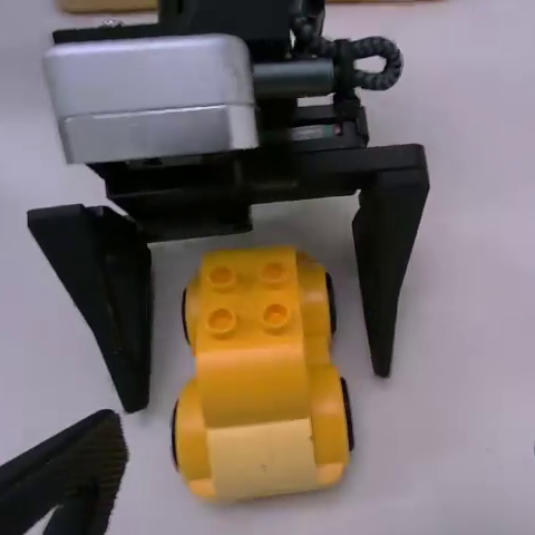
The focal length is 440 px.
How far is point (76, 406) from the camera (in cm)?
17.7
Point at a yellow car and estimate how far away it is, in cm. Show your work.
Position in the image: (253, 380)
Edge pixels: (250, 249), (266, 496)
Size in the image = √((266 − 250)² + (496 − 249)²) = 248 px
Actual size ≈ 8.0 cm
Distance from the camera = focal length × actual size ÷ size in the image = 440 × 8.0 ÷ 248 = 14.2 cm
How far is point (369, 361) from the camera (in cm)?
18.8
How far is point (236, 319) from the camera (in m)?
0.14
